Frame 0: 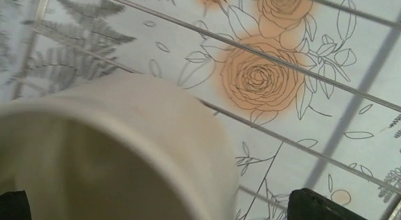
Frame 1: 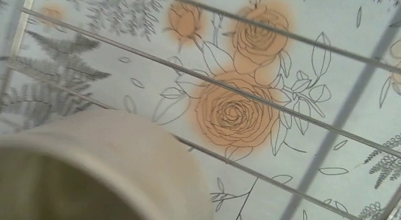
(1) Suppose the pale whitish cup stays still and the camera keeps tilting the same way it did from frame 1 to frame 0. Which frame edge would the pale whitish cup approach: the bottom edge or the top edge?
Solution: The top edge
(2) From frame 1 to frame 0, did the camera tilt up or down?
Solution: Down
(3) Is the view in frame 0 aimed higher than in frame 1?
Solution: No
